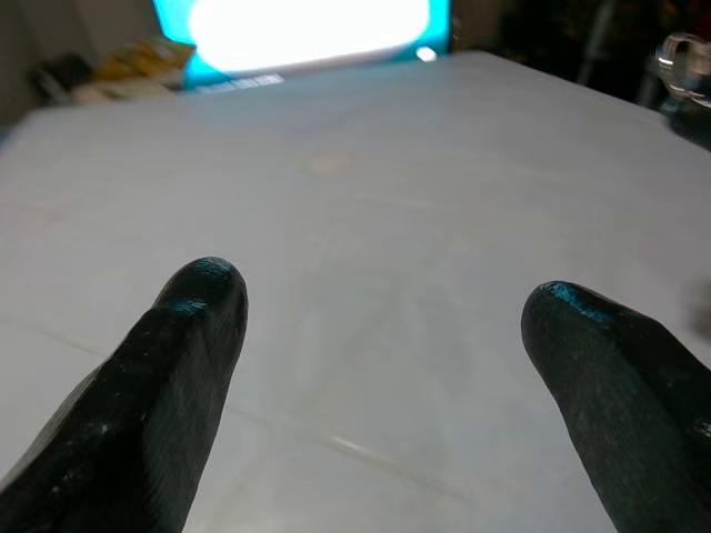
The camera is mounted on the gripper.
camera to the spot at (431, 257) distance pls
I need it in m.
That's 0.326 m.

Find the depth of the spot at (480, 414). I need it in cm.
It's 21.9 cm away.

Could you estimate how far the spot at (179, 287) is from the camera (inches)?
3.4 in, roughly.

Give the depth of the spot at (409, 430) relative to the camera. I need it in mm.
216 mm.

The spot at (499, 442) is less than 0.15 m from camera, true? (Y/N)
N

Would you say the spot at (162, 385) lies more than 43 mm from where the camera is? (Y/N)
Y

